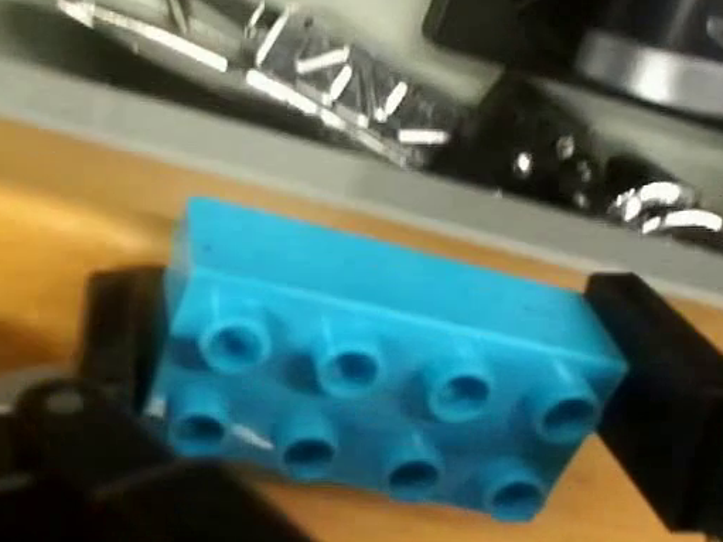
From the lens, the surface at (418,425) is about 151 millimetres away.
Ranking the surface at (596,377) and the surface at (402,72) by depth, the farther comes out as the surface at (402,72).
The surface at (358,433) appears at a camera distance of 150 millimetres.
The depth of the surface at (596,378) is 152 millimetres.
